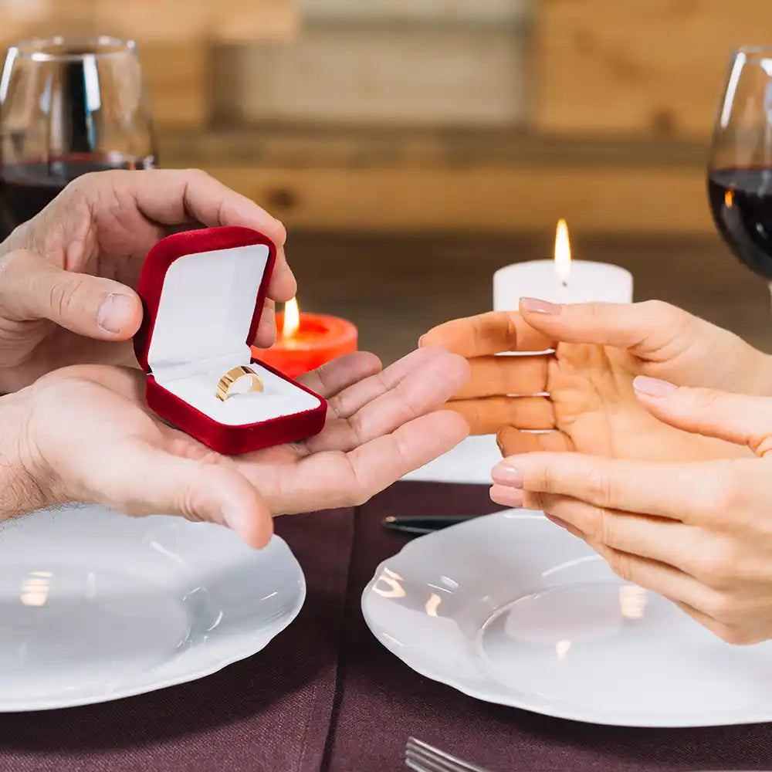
Give me the depth of the orange candle near (306,341). In metres, please. Roughly is fine. Format: JSON Answer: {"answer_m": 0.80}
Is the distance from the camera to the spot at pixel (252,567) greater than the distance to the spot at pixel (193,493)? Format: JSON Answer: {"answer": true}
Tell me the distance between the camera and the knife near (424,523). In metres, please. Roughly is fine. Format: JSON Answer: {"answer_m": 0.72}
What's the distance from my viewpoint to the lit candle near (561,279) (metres)? Roughly is fine. Format: JSON Answer: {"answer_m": 0.80}
distance camera the spot at pixel (701,355)
In metres, please. Roughly is fine. Format: JSON Answer: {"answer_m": 0.71}
